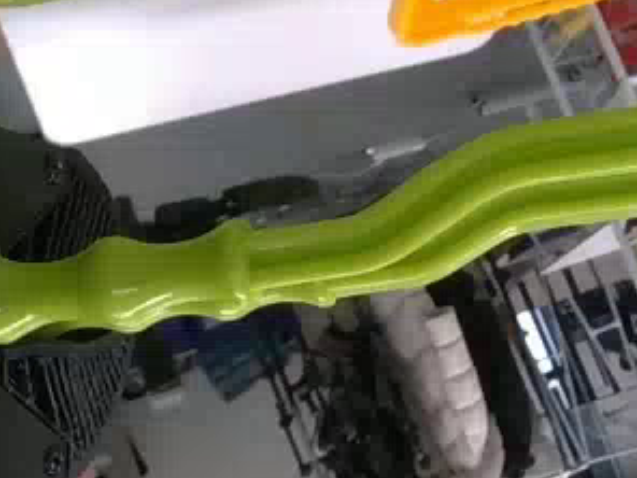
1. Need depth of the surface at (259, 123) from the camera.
303.1 cm.
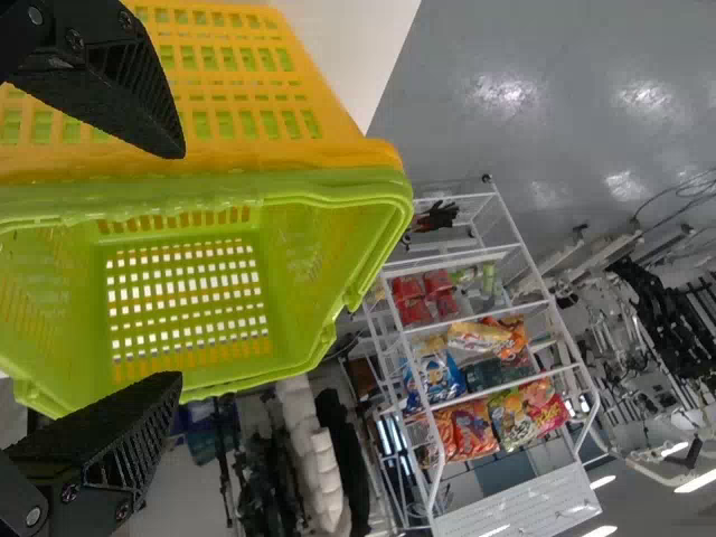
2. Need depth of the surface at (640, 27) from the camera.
149.9 cm.
